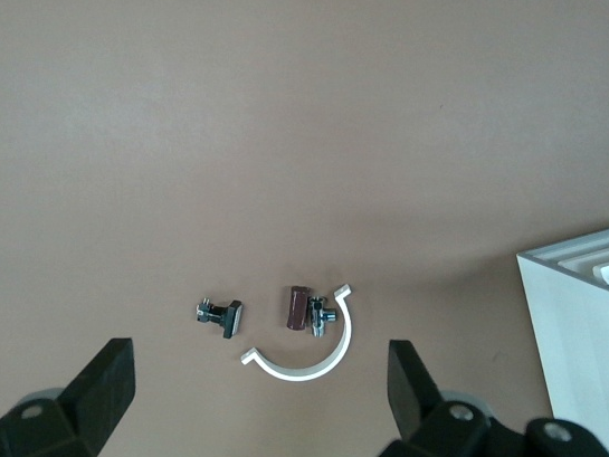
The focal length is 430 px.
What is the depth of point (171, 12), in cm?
62.6
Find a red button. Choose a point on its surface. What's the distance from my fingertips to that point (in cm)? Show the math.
Where the fingertips would meet: pixel (261, 364), depth ≈ 16.4 cm
Red button: pixel (298, 308), depth ≈ 65.0 cm
Forward = object depth − fingertip depth = 65.0 − 16.4 = 48.6 cm
Right of the fingertips ≈ 2.6 cm
Down from the fingertips ≈ 10.1 cm
Total distance = √(forward² + right² + down²) = √(48.6² + 2.6² + 10.1²) = 49.7 cm
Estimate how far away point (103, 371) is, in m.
0.128
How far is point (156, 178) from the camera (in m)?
0.648
